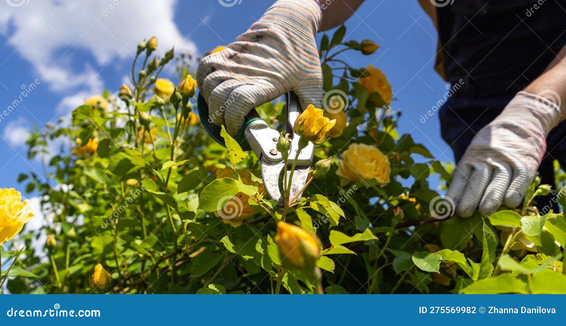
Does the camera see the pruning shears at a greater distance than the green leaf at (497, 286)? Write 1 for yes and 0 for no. 1
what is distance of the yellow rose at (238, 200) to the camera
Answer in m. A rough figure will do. 0.60 metres
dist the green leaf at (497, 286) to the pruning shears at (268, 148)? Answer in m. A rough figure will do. 0.32 metres
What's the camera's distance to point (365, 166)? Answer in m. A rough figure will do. 0.79 metres
